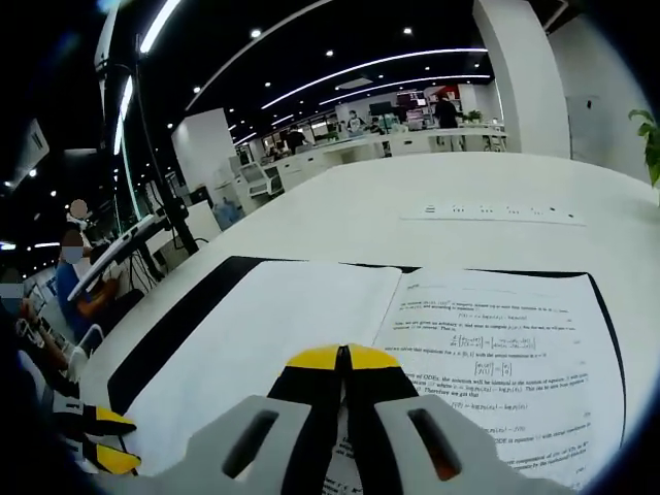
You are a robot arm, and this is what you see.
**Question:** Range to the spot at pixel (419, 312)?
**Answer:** about 13.6 cm

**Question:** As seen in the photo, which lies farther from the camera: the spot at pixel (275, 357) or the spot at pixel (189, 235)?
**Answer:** the spot at pixel (189, 235)

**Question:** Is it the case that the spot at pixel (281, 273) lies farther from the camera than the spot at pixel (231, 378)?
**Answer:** yes

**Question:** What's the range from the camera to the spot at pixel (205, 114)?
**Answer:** about 334.7 cm

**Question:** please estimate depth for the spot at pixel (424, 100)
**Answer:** about 358.9 cm

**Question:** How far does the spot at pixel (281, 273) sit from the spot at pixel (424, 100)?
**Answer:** about 507.4 cm

